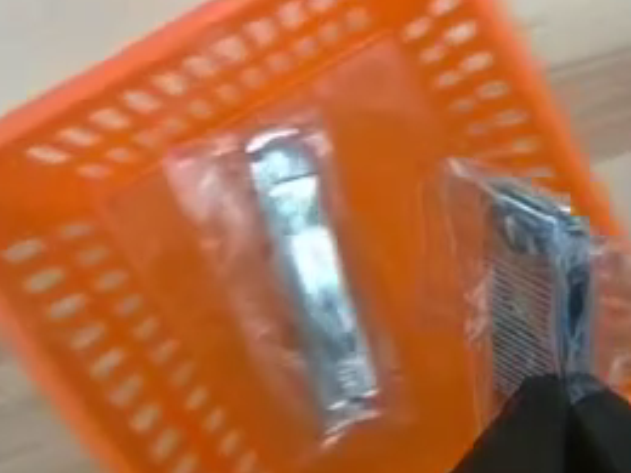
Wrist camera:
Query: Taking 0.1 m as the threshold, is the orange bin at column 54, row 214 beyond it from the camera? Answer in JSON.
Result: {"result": true}
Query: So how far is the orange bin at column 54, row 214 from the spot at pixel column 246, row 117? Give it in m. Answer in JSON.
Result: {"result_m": 0.050}
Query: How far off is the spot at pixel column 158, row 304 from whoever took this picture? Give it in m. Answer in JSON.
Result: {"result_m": 0.215}
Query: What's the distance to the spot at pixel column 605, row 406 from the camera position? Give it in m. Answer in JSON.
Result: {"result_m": 0.087}
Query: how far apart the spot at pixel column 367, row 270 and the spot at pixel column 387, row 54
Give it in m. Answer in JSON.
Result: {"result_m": 0.057}
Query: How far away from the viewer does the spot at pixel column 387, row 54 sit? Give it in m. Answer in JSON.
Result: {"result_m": 0.208}
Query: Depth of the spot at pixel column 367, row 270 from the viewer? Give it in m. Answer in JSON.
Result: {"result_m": 0.214}
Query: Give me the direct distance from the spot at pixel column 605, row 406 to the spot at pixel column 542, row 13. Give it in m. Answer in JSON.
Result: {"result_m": 0.149}
